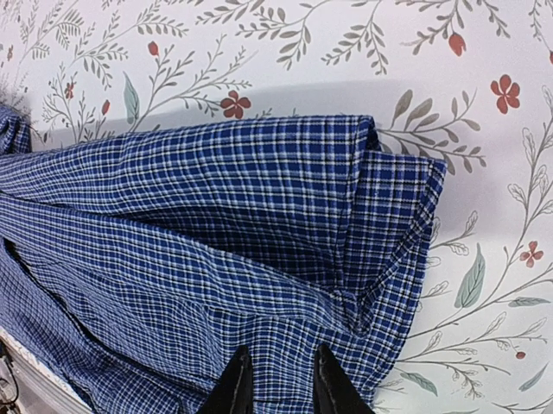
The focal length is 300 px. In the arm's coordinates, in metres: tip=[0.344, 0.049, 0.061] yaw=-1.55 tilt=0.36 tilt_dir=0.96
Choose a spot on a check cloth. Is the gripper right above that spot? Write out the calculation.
Check cloth: at (216, 198)
Going straight down, the gripper lands at: (300, 312)
Offset right in the picture ~ -0.039 m
Offset up in the picture ~ 0.047 m
Picture right, in the arm's axes = (cos(yaw), sin(yaw)) = (cos(-1.55), sin(-1.55)) = (0.021, -1.000)
Picture up, in the arm's axes = (-sin(yaw), cos(yaw)) = (1.000, 0.021)
Move = offset right * picture right + offset up * picture up = -0.039 * (0.021, -1.000) + 0.047 * (1.000, 0.021) = (0.046, 0.040) m
New position = tip + move = (0.344, 0.049) + (0.046, 0.040) = (0.390, 0.089) m
Distance to move = sqrt(0.046**2 + 0.040**2) = 0.061 m
Lined up (within 0.02 m)? 0.061 >= 0.02, so no
